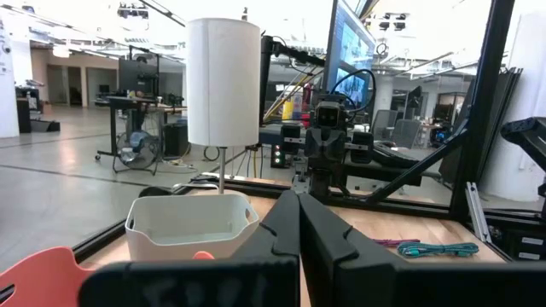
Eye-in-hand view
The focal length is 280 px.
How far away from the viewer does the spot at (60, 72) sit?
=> Approx. 4.73 meters
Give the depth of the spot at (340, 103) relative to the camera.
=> Approx. 0.53 meters
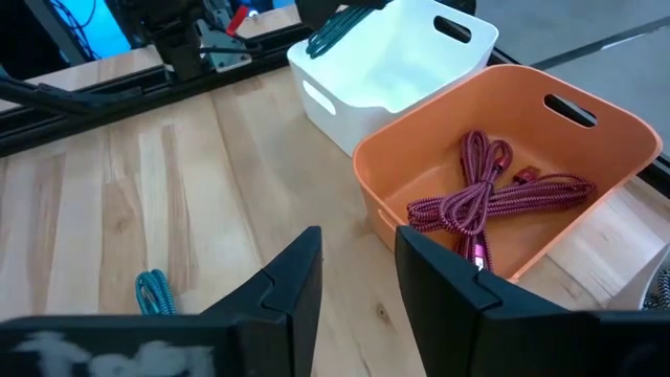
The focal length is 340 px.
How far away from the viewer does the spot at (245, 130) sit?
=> Approx. 0.41 meters
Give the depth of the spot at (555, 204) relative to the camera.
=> Approx. 0.29 meters
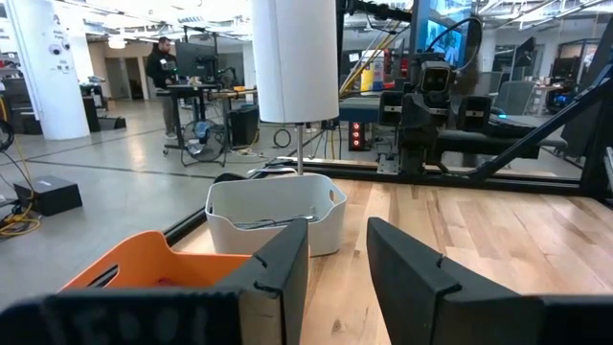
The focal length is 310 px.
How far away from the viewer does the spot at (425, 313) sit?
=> Approx. 0.06 meters
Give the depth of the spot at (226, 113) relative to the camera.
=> Approx. 3.52 meters
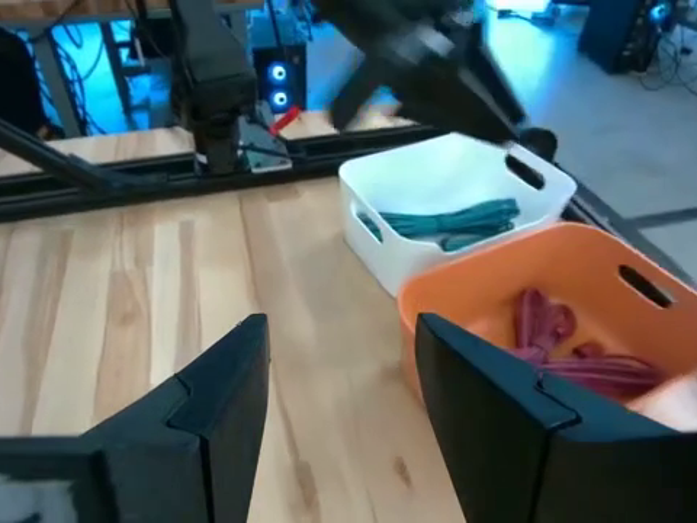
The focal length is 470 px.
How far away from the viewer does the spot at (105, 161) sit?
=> Approx. 0.60 meters
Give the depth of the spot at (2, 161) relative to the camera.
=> Approx. 0.58 meters
